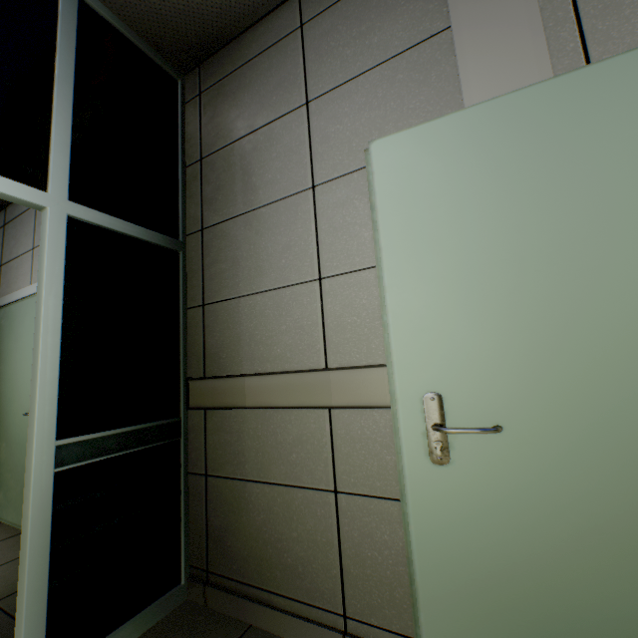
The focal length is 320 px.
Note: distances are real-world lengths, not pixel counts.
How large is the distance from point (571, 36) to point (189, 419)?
2.46 m

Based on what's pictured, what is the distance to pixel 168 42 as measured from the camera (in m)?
2.02

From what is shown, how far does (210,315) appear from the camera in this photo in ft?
6.25

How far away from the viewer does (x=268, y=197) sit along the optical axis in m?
1.78

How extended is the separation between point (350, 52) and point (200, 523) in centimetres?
262

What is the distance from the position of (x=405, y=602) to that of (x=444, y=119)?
5.97 ft

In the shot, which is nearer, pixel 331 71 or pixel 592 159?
pixel 592 159

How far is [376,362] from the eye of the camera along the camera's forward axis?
138cm

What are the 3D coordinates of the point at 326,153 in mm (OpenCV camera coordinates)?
(38, -841, 1617)

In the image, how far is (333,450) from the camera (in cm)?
144

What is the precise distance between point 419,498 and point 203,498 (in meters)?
1.30

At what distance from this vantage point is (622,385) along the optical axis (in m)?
0.87

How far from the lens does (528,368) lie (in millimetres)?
959

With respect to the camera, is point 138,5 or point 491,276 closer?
point 491,276

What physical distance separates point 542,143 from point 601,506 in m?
1.07

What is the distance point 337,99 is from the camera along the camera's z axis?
1.62 m

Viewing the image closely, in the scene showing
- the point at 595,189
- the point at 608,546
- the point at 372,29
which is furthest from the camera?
the point at 372,29

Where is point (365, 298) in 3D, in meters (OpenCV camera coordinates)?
(0.21, -0.09, 1.44)

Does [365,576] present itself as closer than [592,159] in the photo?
No

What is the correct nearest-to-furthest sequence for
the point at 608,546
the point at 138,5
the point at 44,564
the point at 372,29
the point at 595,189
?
the point at 608,546 < the point at 595,189 < the point at 44,564 < the point at 372,29 < the point at 138,5

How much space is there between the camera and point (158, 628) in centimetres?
155

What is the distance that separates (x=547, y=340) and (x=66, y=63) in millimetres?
2426

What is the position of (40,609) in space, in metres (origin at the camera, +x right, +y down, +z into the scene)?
(-1.07, 1.11, 1.22)
